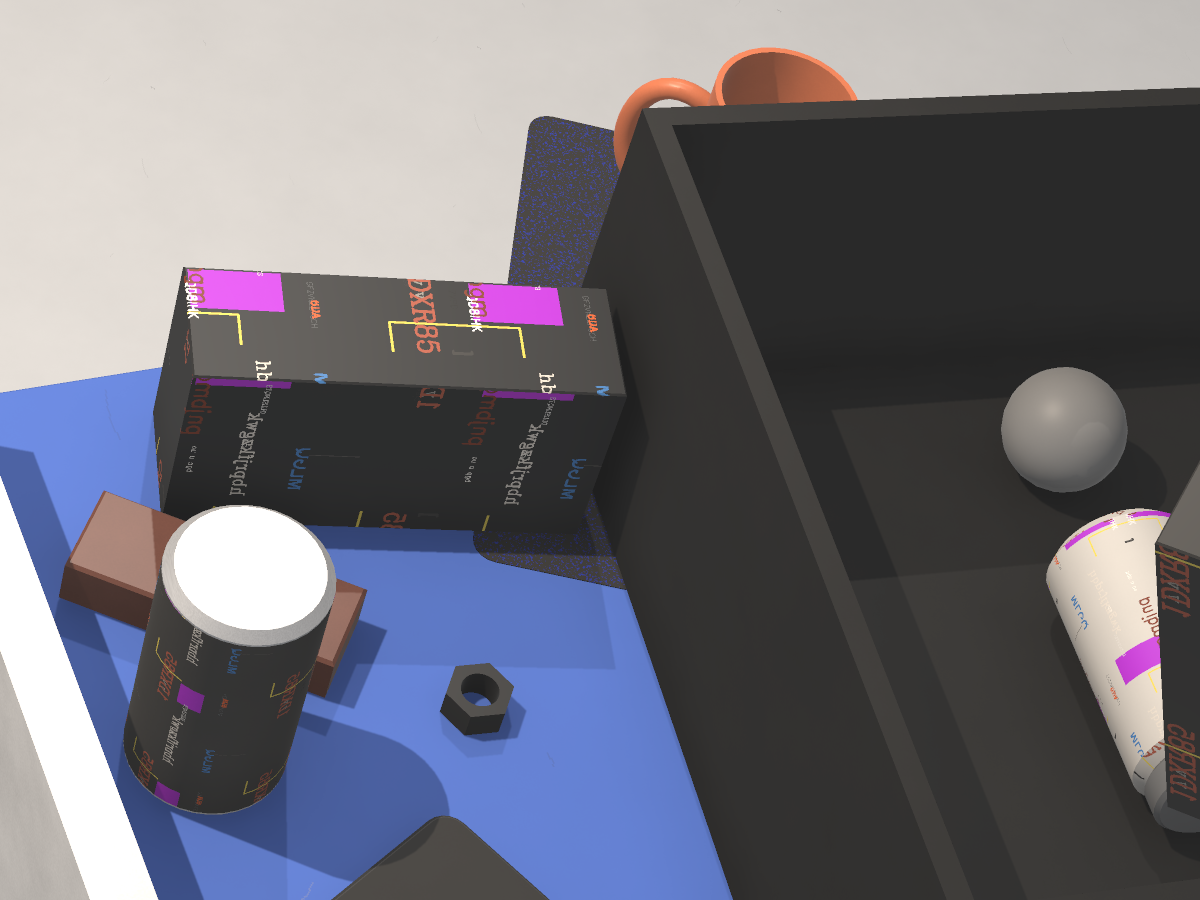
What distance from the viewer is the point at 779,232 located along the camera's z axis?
149.5cm

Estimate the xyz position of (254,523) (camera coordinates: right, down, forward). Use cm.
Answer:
(-13.1, 2.8, 129.7)

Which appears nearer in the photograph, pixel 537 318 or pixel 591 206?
pixel 537 318

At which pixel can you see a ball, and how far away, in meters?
(1064, 429), 1.527 meters

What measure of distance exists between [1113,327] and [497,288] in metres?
0.339

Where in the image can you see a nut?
(481, 685)

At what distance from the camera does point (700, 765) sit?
1410mm

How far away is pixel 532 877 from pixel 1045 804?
23.1cm

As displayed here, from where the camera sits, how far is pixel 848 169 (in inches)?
57.99

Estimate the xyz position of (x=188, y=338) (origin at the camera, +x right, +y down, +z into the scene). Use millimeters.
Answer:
(-166, -45, 1386)

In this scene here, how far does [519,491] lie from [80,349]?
0.919 metres

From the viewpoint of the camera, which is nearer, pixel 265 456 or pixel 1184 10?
pixel 265 456

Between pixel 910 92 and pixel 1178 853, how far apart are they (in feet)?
4.289

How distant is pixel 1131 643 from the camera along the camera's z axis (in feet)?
4.750

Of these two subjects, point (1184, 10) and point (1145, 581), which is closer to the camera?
point (1145, 581)

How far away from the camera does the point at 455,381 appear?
4.599 feet

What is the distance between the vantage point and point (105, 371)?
7.580 ft

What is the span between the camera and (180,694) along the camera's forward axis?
4.257 ft

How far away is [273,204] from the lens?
2444mm
